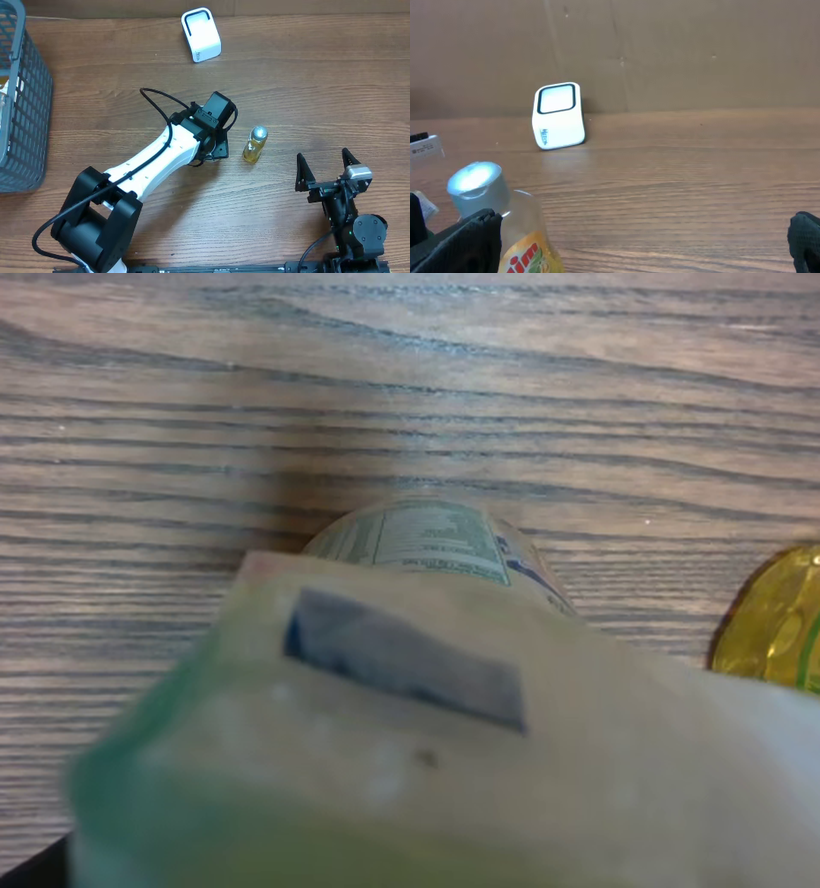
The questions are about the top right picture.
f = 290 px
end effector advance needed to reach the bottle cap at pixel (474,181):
78 millimetres
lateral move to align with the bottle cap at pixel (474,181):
Left by 115 millimetres
